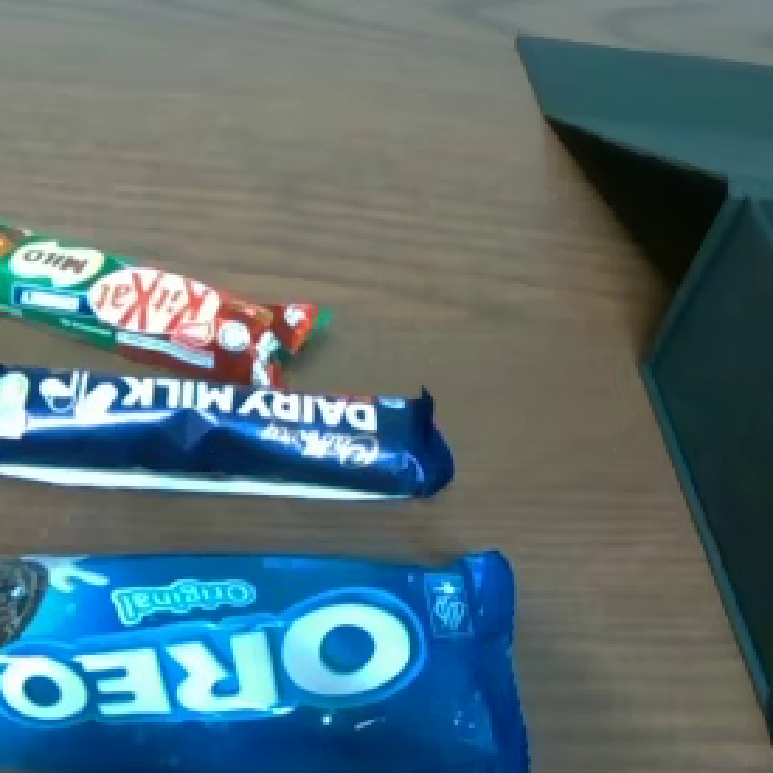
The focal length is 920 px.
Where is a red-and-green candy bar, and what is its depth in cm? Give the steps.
Pixel: (136, 310)
Opposite edges: (92, 341), (120, 255)
Size in pixels = √((120 − 92)² + (341 − 255)²) = 90 px
Real size ≈ 2.8 cm
Distance from the camera = focal length × real size ÷ size in pixels = 920 × 2.8 ÷ 90 = 28.6 cm
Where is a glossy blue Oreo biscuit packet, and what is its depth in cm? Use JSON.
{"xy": [175, 667], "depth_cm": 18.6}
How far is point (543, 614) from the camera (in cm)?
25.4
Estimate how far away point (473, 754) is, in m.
0.192
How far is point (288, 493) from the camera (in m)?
0.267
